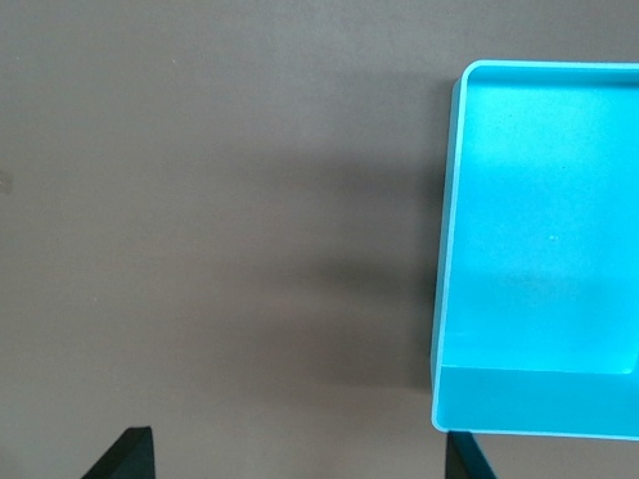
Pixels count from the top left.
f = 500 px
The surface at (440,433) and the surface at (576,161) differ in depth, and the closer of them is the surface at (576,161).
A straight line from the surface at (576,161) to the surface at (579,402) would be 9.3 in long.
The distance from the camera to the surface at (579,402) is 18.6 in.
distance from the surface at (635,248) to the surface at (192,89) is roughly 18.1 in
